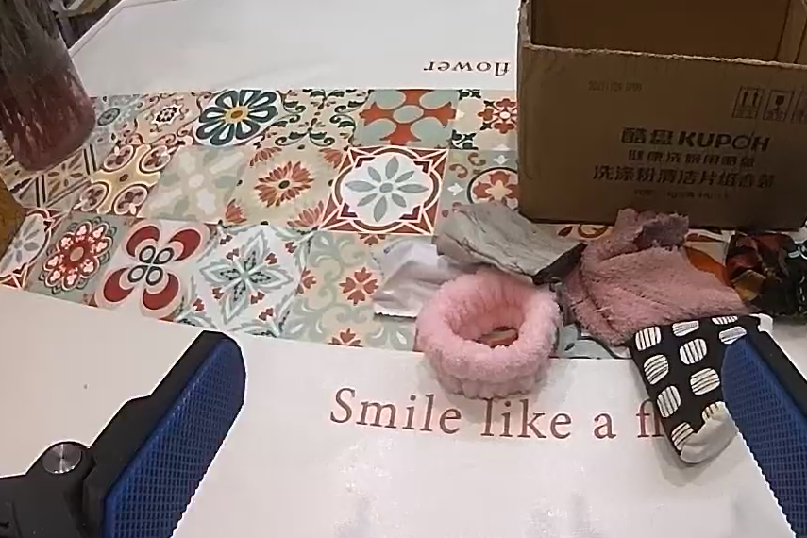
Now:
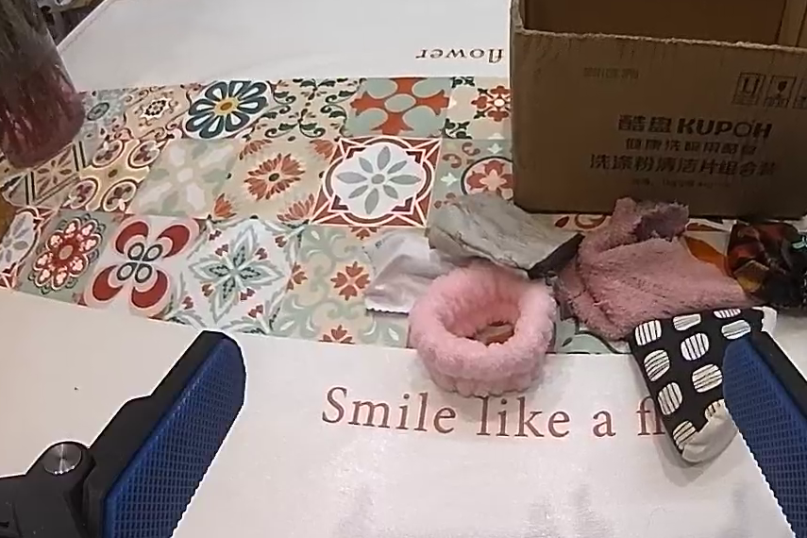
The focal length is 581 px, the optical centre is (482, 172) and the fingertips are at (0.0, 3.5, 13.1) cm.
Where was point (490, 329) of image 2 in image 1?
[495, 333]
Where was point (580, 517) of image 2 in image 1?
[582, 516]
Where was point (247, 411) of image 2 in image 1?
[250, 412]
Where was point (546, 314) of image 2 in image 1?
[550, 319]
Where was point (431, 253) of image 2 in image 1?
[439, 259]
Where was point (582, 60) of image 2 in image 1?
[587, 74]
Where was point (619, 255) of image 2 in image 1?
[621, 263]
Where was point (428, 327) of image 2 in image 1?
[436, 330]
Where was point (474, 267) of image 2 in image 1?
[480, 273]
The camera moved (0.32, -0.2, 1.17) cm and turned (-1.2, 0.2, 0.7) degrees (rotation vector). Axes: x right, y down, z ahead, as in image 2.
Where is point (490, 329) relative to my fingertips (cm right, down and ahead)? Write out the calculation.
Match in image 1: (495, 333)
Lens distortion: small
Without the rotation = (495, 333) rotated by (1.2, -0.2, -0.7) degrees = (495, 320)
Parallax in y = 320 - 329 = -9 px, too small to triangulate
Depth: about 35.6 cm
Right of the camera: about 0.5 cm
Down from the camera: about 9.9 cm
Offset = (right, down, depth) - fingertips = (0.5, 9.9, 35.6) - (0.0, 3.5, 13.1) = (0.5, 6.4, 22.5) cm
Between the fingers? no
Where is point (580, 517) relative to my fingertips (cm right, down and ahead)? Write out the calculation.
Match in image 1: (582, 516)
Lens distortion: significant, but it mostly cancels in the depth
Without the rotation = (582, 516) rotated by (1.2, -0.2, -0.7) degrees = (583, 498)
Parallax in y = 498 - 517 = -19 px
Pixels from centre = 498 - 172 = 326 px
Depth = (focal length * move down - pixels from centre * move ahead) / parallax = (581 * (-0.2) - 326 * 1.17) / (-19) = (-116.2 - 381.42) / (-19) = -497.62 / (-19) = 26.2 cm
Right of the camera: about 5.1 cm
Down from the camera: about 18.1 cm
Offset = (right, down, depth) - fingertips = (5.1, 18.1, 26.2) - (0.0, 3.5, 13.1) = (5.1, 14.6, 13.1) cm
Between the fingers? no
